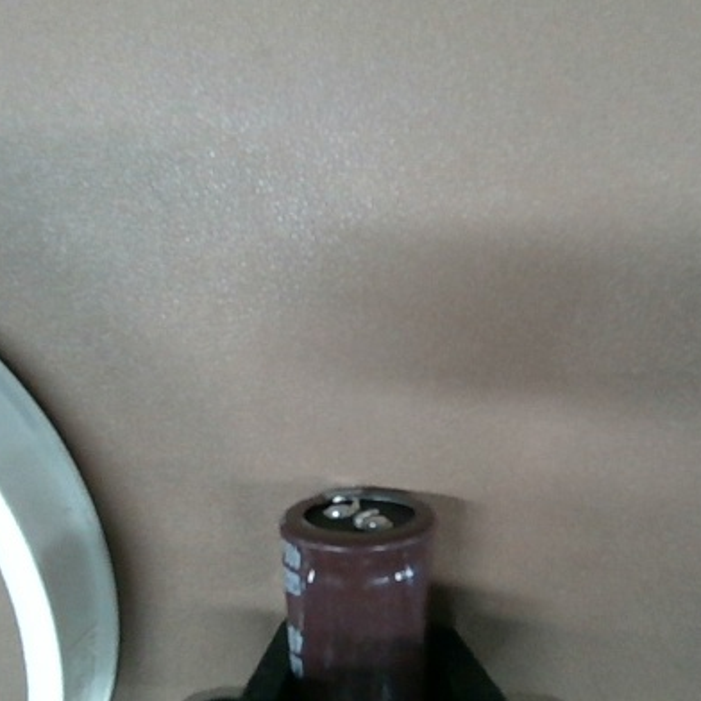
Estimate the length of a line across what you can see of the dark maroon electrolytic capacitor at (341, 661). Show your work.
Physical span ≈ 2.5 cm
Edge pixels: (290, 661), (424, 661)
Apparent span = 424 − 290 = 134 px
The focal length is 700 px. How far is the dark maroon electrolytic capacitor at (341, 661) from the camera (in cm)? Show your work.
Distance = focal length × physical span / apparent span = 700 × 2.5 / 134 = 13.1 cm
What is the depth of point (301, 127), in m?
0.13
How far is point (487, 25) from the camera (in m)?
0.12
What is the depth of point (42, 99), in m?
0.13
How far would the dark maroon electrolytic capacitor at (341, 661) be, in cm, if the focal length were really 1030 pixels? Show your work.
Distance = focal length × physical span / apparent span = 1030 × 2.5 / 134 = 19.2 cm
